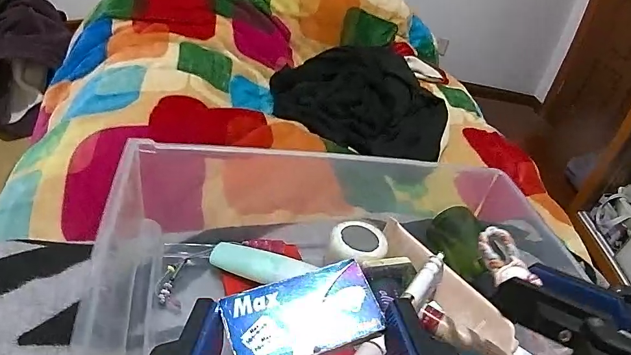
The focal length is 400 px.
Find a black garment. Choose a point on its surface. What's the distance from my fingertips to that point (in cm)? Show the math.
Where the fingertips would meet: pixel (305, 311), depth ≈ 13.1 cm
Black garment: pixel (361, 97), depth ≈ 64.9 cm
Ahead = object depth - fingertip depth = 64.9 - 13.1 = 51.8 cm
Right of the fingertips ≈ 9.3 cm
Down from the fingertips ≈ -21.8 cm
Total distance = √(ahead² + right² + down²) = √(51.8² + 9.3² + (-21.8)²) = 57.0 cm
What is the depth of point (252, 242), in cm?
25.8
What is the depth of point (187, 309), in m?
0.215
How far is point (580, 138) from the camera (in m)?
1.846
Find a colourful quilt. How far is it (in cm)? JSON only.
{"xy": [176, 56], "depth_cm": 58.8}
